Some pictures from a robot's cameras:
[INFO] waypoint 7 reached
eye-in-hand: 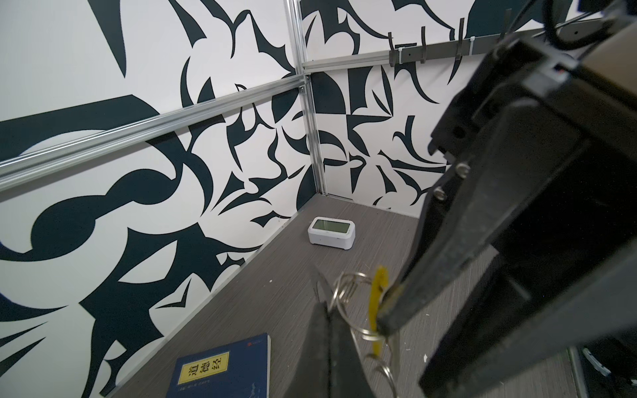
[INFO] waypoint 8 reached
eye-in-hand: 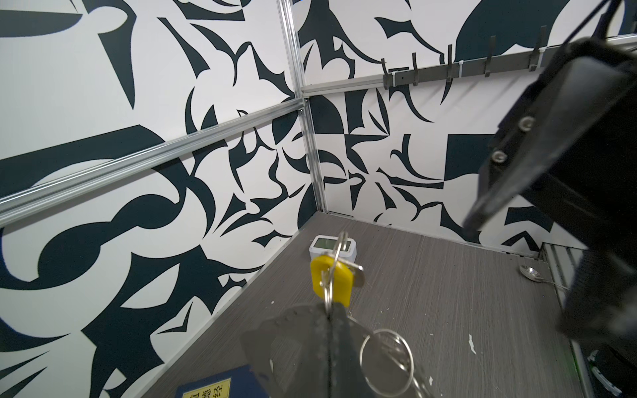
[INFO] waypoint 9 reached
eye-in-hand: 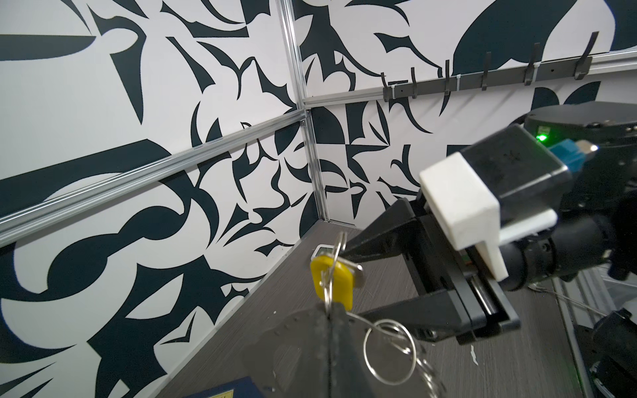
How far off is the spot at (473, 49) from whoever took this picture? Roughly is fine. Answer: 519 mm
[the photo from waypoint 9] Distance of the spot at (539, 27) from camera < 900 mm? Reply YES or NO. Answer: YES
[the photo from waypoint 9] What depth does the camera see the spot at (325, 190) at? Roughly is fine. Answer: 946 mm
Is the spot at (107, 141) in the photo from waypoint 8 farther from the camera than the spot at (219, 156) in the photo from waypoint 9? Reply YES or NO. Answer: NO
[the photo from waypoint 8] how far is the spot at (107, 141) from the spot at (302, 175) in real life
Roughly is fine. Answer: 568 mm
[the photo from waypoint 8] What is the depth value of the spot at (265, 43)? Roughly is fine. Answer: 661 mm
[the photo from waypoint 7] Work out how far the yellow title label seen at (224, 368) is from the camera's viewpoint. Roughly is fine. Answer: 425 mm
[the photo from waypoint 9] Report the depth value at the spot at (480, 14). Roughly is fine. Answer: 488 mm
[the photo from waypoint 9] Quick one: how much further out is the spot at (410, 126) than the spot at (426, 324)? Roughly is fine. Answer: 529 mm
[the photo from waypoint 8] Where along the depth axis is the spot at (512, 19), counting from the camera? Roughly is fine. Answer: 464 mm
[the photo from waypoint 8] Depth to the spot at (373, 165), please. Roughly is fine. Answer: 786 mm
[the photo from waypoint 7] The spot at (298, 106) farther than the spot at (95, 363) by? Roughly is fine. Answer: 365 mm
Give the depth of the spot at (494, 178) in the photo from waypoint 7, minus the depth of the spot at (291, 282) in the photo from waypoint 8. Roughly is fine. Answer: -572 mm
